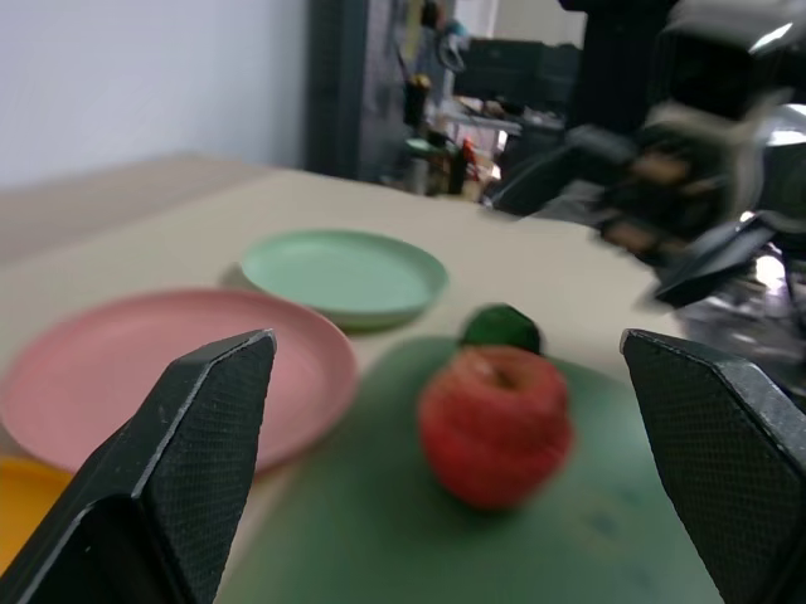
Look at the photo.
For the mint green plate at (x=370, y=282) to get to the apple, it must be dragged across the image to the right.
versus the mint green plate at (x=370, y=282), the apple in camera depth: closer
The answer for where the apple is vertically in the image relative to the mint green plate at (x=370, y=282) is down.
